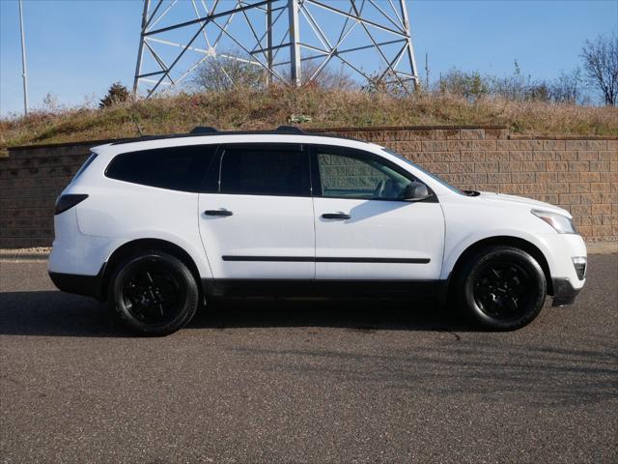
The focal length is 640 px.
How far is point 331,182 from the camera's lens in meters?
6.27

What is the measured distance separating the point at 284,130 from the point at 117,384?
3087 mm

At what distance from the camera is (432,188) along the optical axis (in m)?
6.22

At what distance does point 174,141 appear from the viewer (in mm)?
6422

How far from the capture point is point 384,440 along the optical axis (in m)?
3.77

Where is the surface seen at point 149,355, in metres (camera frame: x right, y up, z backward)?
(-1.39, -1.07, -5.58)

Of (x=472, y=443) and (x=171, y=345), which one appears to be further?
(x=171, y=345)

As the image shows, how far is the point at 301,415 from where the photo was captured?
4.17 metres

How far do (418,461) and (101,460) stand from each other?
1748mm

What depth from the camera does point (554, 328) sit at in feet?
20.7

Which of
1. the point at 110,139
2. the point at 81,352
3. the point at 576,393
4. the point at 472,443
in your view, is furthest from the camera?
the point at 110,139

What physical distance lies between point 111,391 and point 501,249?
3687 millimetres

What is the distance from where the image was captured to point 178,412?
4.25m

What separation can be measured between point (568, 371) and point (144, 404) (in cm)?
320

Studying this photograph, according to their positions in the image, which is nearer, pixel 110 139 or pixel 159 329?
pixel 159 329

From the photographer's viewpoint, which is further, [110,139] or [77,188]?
[110,139]

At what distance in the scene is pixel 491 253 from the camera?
19.9 ft

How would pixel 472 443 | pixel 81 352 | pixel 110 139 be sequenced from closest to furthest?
1. pixel 472 443
2. pixel 81 352
3. pixel 110 139

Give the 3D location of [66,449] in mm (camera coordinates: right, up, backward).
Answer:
(-1401, -1256, -3705)

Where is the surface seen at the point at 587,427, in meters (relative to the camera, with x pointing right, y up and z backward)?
(1.71, -1.20, -3.93)

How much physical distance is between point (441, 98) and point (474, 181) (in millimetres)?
3439

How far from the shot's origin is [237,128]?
1404 cm

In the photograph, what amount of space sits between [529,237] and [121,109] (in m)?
12.4
